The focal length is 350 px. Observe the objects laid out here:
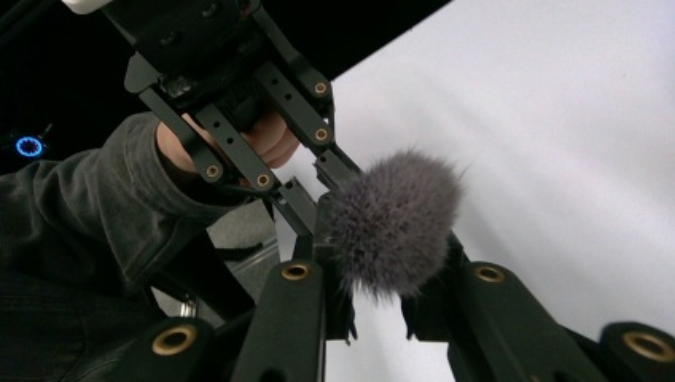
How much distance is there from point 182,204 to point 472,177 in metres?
0.23

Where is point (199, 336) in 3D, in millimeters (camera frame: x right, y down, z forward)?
(-24, 25, 59)

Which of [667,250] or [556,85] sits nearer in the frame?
[667,250]

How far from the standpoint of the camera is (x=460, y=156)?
283 mm

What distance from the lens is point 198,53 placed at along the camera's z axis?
0.16 meters

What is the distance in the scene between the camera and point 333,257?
0.259ft

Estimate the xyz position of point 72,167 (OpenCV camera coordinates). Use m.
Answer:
(-0.257, -0.022, 0.333)

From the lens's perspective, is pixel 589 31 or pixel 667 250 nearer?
pixel 667 250

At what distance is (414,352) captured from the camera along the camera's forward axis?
0.671ft

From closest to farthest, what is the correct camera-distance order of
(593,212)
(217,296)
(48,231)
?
(593,212) < (48,231) < (217,296)

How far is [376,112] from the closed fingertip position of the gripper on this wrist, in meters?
0.29

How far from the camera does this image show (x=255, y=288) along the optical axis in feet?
4.27

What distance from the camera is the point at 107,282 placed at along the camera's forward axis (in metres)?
0.39

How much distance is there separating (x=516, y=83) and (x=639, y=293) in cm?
19.9

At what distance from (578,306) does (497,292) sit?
150 mm

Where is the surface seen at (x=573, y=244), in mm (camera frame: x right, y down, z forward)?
(135, 31, 196)

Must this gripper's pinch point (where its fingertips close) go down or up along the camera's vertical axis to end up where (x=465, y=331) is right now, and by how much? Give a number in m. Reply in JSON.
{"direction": "down", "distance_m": 0.021}

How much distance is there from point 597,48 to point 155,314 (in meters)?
0.54

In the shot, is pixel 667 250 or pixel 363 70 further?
pixel 363 70

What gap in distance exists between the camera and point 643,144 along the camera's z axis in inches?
8.29

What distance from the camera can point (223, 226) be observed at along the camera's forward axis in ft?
5.57

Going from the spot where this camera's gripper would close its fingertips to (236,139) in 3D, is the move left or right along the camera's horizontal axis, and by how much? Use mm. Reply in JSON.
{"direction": "left", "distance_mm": 54}

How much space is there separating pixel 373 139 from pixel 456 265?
0.29 m

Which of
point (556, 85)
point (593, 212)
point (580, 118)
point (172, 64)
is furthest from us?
point (556, 85)

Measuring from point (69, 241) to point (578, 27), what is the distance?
1.733 ft

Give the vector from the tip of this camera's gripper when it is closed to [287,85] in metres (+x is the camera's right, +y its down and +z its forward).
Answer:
(-0.031, -0.055, 0.045)

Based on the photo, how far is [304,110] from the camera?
0.509ft
